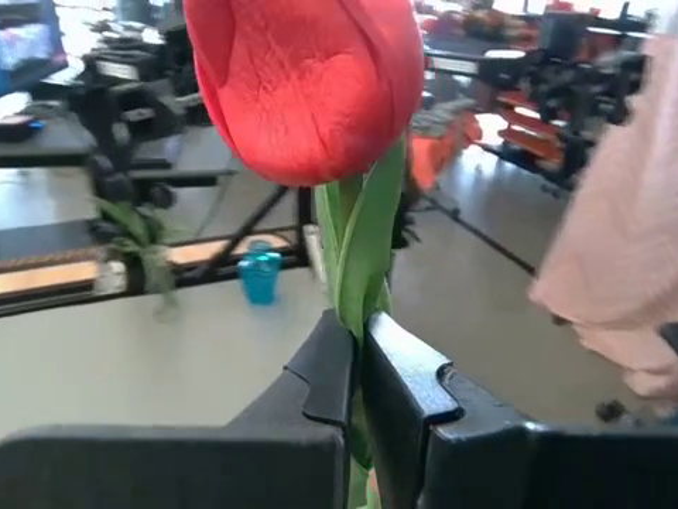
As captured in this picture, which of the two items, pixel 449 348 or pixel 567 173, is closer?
pixel 449 348

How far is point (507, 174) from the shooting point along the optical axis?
13.273 feet

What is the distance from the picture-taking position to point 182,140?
1571 millimetres

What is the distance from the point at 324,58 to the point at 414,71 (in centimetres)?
1.5

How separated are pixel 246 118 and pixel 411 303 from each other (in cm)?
233.9

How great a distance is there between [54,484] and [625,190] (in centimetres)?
236.7

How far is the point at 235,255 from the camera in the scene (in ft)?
3.30

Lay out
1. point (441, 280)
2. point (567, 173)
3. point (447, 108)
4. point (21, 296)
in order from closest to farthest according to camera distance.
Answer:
point (21, 296)
point (441, 280)
point (447, 108)
point (567, 173)

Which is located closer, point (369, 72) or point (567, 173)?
point (369, 72)

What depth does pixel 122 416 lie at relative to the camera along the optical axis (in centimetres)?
65.2

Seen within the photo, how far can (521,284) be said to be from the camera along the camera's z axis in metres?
2.58

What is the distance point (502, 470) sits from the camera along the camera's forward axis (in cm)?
4.2

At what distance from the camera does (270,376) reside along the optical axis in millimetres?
745

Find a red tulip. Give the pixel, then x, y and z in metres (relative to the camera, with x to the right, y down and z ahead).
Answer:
(311, 78), at (-0.004, -0.028, 0.072)

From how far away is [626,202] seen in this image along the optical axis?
2.02 metres

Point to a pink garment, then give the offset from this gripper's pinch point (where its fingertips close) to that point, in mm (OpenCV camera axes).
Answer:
(664, 212), offset (1267, -183, 1737)

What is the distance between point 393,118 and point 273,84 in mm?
20

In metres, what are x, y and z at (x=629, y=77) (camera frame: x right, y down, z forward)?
(0.457, -0.280, 0.743)

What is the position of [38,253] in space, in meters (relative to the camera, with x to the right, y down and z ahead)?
(-1.739, -0.005, 2.542)
